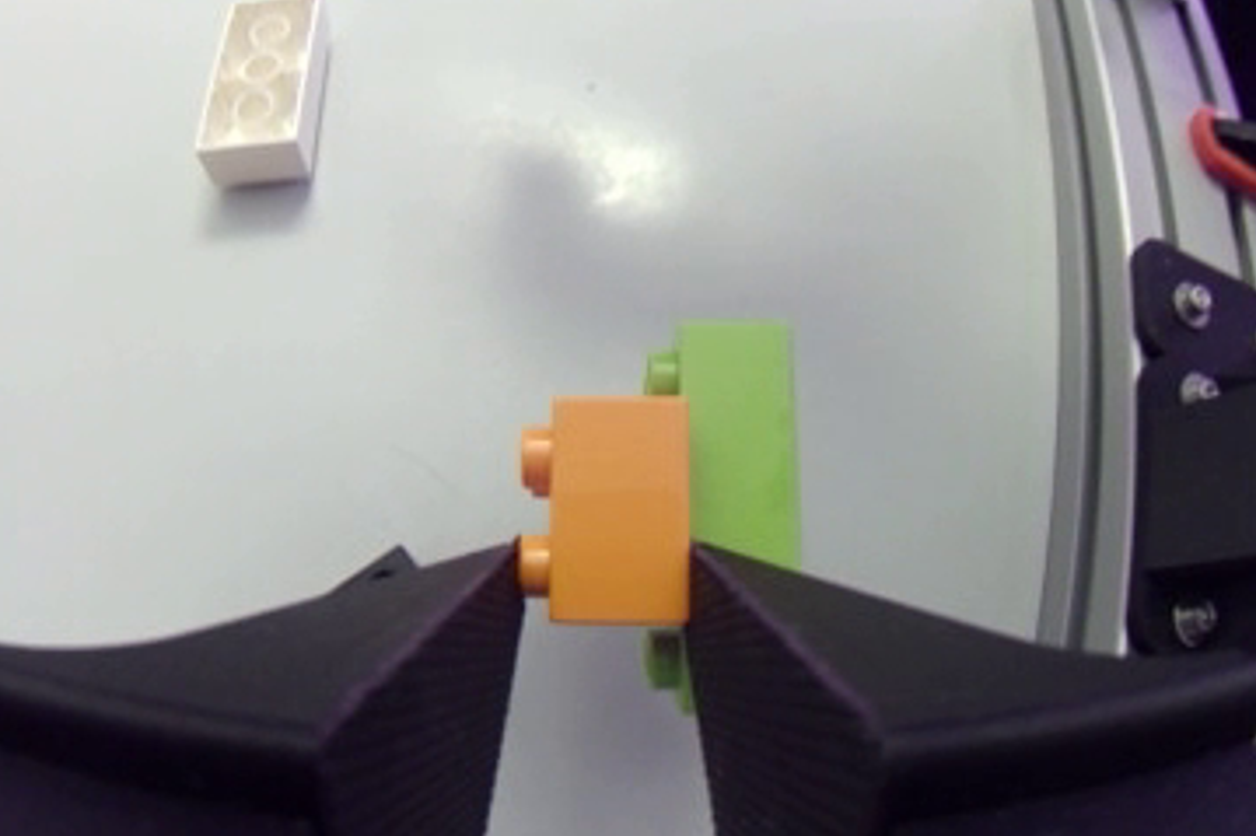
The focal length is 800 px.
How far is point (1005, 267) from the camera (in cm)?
23.4
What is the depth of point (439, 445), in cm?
19.7
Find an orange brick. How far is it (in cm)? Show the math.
Pixel: (607, 456)
Edge pixels: (605, 400), (605, 620)
Size in the image = 620 - 400 = 220 px
Real size ~ 3.4 cm
Distance from the camera = focal length * real size / size in the image = 800 * 3.4 / 220 = 12.4 cm
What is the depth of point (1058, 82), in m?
0.260
